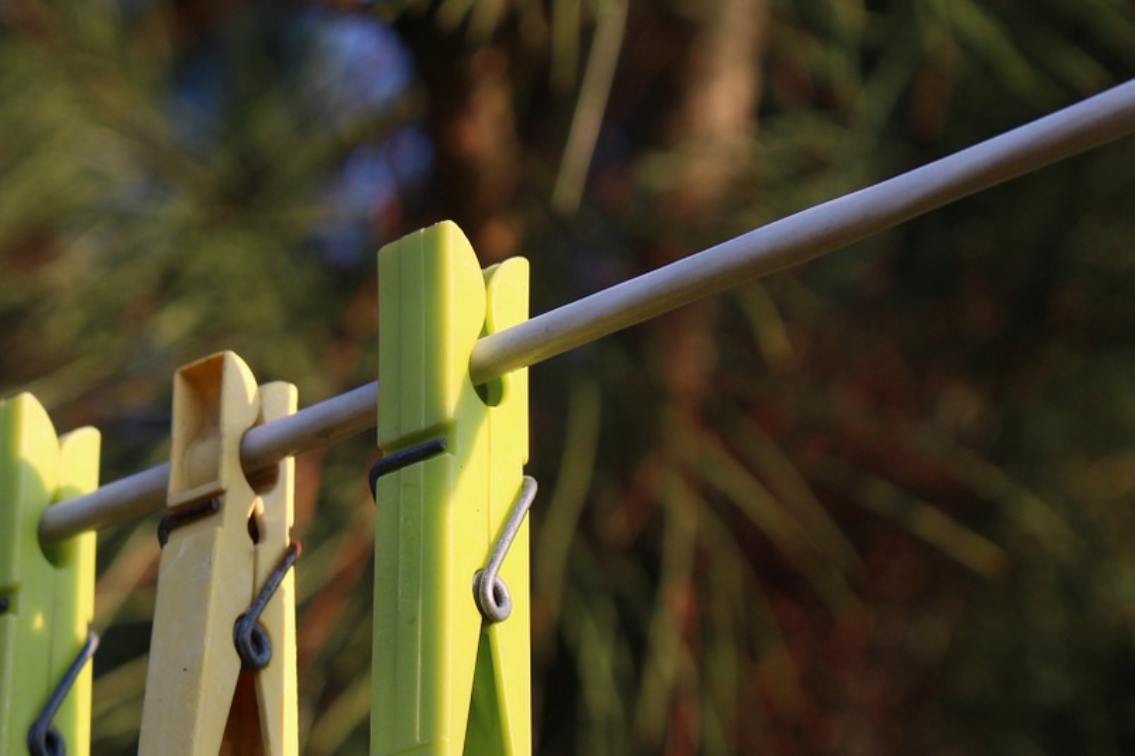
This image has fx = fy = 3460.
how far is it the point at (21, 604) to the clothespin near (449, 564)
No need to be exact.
About 7 cm
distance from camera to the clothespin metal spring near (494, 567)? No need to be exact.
About 39 cm
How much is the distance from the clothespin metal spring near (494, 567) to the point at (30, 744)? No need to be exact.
About 7 cm
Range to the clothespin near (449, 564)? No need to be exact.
About 39 cm
